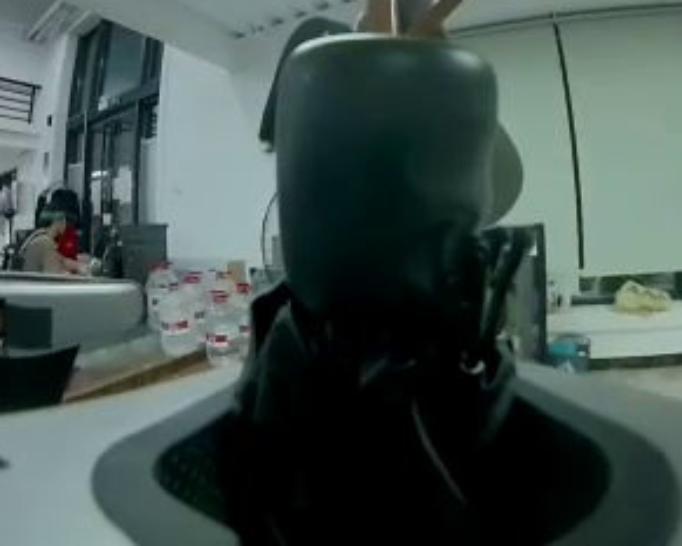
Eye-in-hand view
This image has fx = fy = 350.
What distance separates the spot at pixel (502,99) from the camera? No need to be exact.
225 centimeters

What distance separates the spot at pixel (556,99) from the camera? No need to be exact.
206 centimeters

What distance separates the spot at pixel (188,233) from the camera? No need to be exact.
368 centimeters

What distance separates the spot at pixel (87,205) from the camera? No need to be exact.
532 centimeters

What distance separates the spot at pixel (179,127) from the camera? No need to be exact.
358 centimeters

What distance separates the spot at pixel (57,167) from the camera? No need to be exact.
577 centimeters

